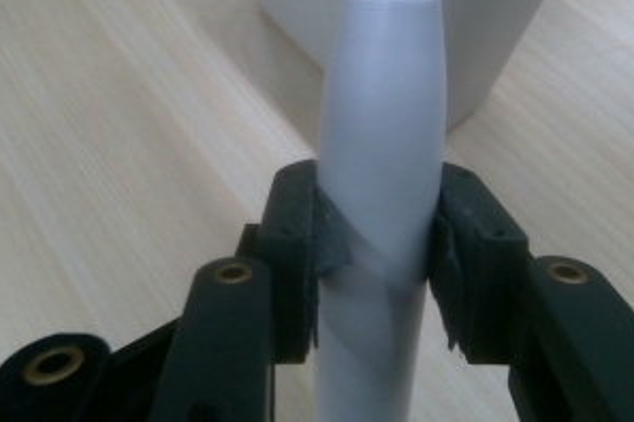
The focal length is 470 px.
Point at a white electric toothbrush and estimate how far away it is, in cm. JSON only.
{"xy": [383, 96], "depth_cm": 7.9}
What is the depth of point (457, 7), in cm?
14.7
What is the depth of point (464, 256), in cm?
7.9
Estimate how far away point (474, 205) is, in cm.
8.3
